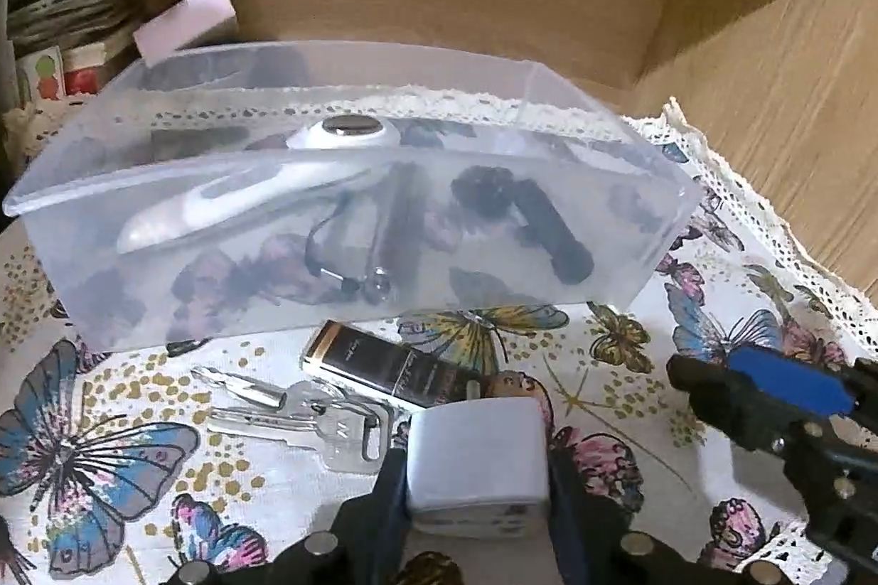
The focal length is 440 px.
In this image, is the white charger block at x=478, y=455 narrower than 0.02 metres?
no
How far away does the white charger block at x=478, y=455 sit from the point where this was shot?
The camera is 108 millimetres from the white charger block at x=478, y=455.
